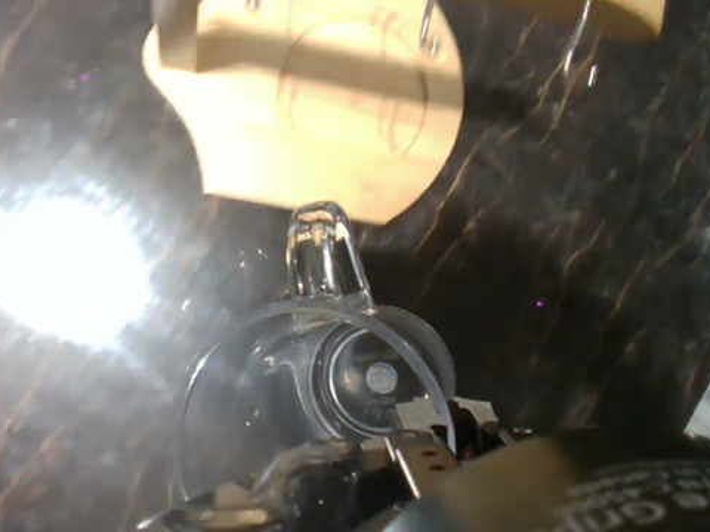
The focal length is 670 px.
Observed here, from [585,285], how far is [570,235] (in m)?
0.04

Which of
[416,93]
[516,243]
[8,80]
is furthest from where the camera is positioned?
[516,243]

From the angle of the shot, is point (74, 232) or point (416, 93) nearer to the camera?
point (74, 232)

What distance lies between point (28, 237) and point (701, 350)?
465mm

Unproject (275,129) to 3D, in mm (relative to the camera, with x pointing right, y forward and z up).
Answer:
(-49, 415, 85)

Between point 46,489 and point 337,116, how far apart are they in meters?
0.29

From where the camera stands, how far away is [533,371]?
46.9cm

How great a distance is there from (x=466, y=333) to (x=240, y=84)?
219 millimetres

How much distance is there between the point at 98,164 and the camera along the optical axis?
397mm

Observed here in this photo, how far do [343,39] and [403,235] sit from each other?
0.13 metres

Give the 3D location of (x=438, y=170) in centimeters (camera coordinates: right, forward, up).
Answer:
(5.5, 44.2, 6.2)

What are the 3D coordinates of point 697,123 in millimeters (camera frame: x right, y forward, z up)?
(247, 499, 103)

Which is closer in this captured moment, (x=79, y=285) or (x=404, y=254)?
(x=79, y=285)

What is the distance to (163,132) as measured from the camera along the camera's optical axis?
407mm

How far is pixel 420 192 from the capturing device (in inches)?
17.31

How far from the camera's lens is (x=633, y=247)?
1.596 ft

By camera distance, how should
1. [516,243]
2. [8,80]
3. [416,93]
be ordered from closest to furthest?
[8,80], [416,93], [516,243]

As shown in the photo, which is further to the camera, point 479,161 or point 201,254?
point 479,161

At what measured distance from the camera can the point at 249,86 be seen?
0.41 meters

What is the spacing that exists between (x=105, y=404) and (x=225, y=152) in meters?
0.17

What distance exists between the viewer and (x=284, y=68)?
415 mm

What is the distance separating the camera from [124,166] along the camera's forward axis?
0.40 metres

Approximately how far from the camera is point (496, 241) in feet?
1.51
